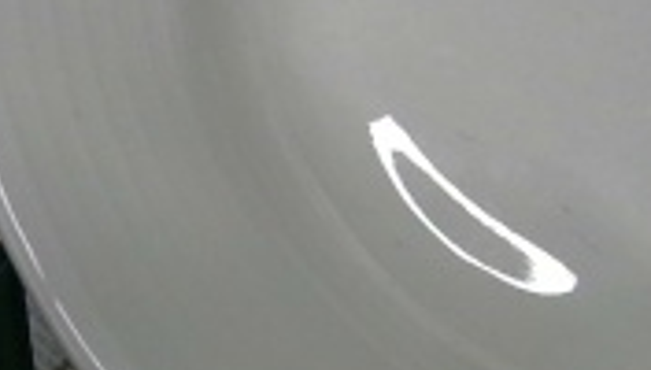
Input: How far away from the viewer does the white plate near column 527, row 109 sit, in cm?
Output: 14.5
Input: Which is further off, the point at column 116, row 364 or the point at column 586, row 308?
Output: point at column 586, row 308
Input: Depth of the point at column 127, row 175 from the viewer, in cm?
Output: 9.7
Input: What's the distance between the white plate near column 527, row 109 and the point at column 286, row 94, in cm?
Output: 4.5
